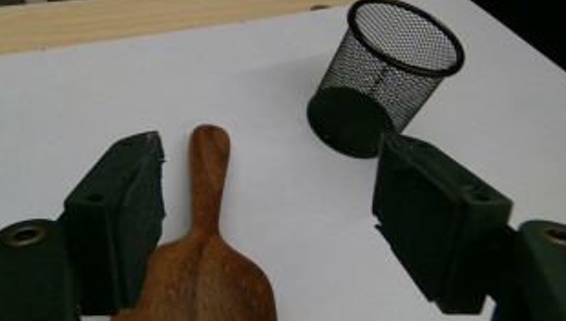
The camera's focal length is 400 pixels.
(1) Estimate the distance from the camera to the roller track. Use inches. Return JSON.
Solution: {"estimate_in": null}
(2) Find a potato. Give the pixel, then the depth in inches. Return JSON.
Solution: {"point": null, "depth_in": null}
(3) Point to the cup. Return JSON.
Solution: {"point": [387, 81]}
